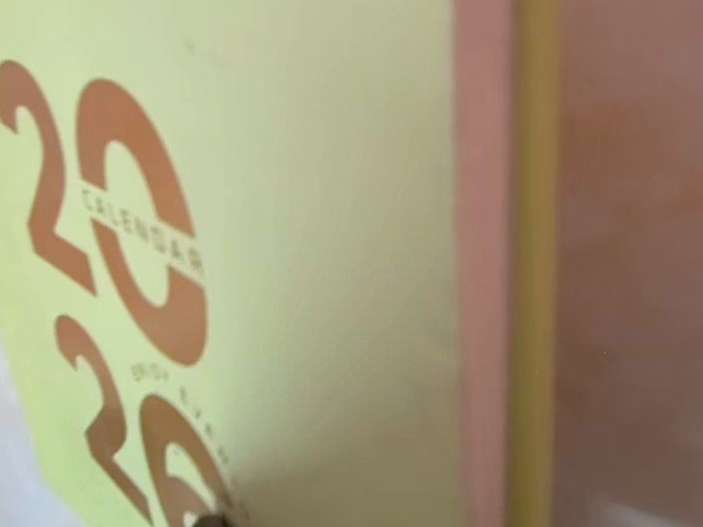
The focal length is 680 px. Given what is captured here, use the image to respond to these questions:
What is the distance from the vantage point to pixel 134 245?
9.1 cm

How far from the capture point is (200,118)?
0.068 m

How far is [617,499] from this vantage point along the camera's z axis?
0.355ft

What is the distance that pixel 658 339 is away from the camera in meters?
0.094

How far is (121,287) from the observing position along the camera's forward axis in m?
0.099

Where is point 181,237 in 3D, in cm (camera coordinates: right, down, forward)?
(-2.0, -0.3, 8.0)

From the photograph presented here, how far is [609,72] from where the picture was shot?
8.3cm

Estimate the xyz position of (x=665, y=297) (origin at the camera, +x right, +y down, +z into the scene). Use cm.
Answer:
(4.2, 0.4, 9.1)

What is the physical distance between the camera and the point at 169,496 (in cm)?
11.3

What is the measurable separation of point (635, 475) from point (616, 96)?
2.12 inches

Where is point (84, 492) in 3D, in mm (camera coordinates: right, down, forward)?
(-58, 45, 155)

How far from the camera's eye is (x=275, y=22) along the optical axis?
5.5 cm

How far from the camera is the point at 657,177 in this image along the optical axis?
85 millimetres
